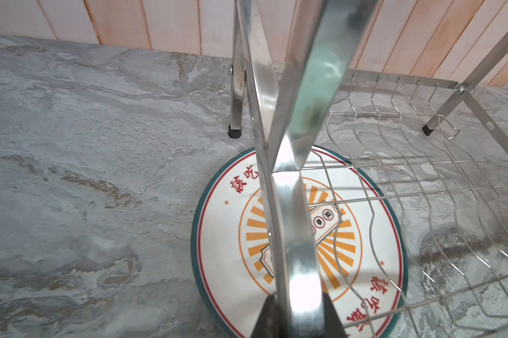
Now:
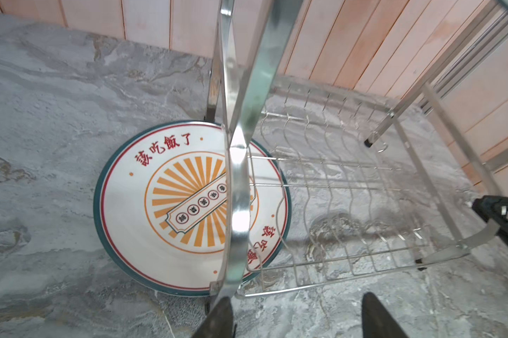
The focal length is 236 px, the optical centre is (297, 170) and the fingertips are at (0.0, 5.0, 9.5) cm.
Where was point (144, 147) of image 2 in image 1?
[238, 171]
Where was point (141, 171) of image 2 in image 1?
[235, 199]
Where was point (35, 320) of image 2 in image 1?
out of view
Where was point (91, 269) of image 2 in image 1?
[200, 302]
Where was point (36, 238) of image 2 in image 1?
[147, 267]
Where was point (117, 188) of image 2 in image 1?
[213, 219]
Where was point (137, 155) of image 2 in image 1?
[232, 181]
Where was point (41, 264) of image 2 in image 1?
[154, 296]
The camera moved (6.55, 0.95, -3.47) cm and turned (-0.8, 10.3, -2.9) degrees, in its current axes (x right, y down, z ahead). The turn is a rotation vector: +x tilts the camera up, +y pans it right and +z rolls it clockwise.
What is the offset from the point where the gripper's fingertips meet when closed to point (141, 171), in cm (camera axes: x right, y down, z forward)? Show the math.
Match in image 1: (235, 199)
Lens distortion: small
With the camera's turn undone = (235, 199) rotated by (0.8, -10.3, 2.9) degrees = (186, 193)
Disparity in x = 186 − 141 = 45 px
Pixels from centre = 186 − 297 = -111 px
Depth = (focal length × move right − pixels from centre × move ahead) ÷ disparity = (236 × 6.55 − (-111) × (-3.47)) ÷ 45 = (1545.8 − 385.17) ÷ 45 = 1160.63 ÷ 45 = 25.8 cm
Right of the camera = (x − centre x) × depth ÷ focal length = (141 − 297) × 25.8 ÷ 236 = -17.1 cm
Down from the camera = (y − centre y) × depth ÷ focal length = (171 − 170) × 25.8 ÷ 236 = 0.1 cm
Offset = (right, down, depth) − fingertips = (-17.1, 0.1, 25.8) − (0.0, 5.0, 9.5) = (-17.1, -4.9, 16.3) cm
Would closing now pinch that exact spot? no
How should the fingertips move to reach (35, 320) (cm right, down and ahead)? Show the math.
Match in image 1: out of view, so can't triangulate
Depth ≈ 17.6 cm
Right of the camera ≈ -19.6 cm
Down from the camera ≈ 10.5 cm
Offset = (right, down, depth) − fingertips = (-19.6, 10.5, 17.6) − (0.0, 5.0, 9.5) = (-19.6, 5.5, 8.1) cm
Would closing now pinch that exact spot? no
